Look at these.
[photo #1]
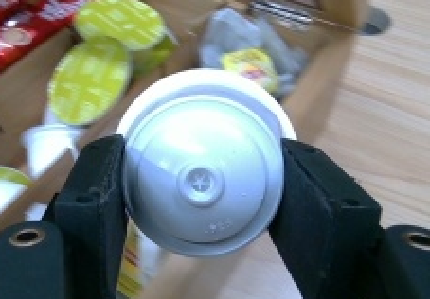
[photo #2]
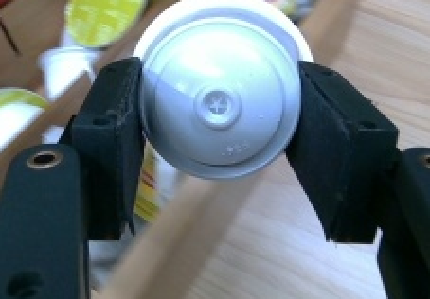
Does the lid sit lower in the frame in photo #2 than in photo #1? No
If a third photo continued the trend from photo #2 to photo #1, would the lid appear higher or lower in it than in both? Lower
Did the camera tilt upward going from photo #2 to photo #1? Yes
